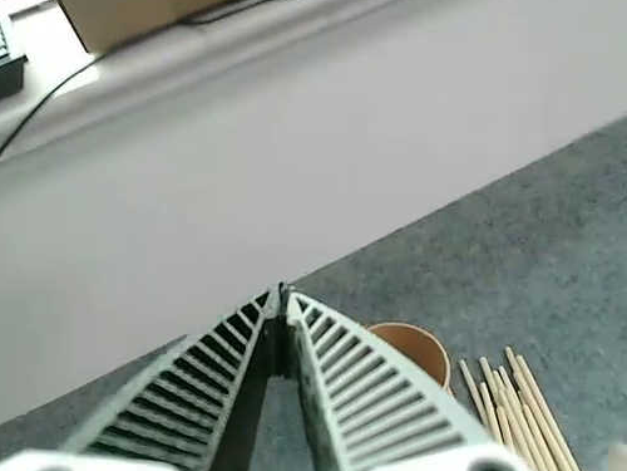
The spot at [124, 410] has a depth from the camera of 3.6 inches.
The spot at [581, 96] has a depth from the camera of 23.2 inches.
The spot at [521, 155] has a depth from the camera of 23.7 inches.
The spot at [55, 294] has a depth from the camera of 18.4 inches.
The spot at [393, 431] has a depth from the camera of 3.4 inches.
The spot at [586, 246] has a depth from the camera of 20.3 inches.
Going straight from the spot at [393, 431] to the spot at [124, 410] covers 1.7 inches.
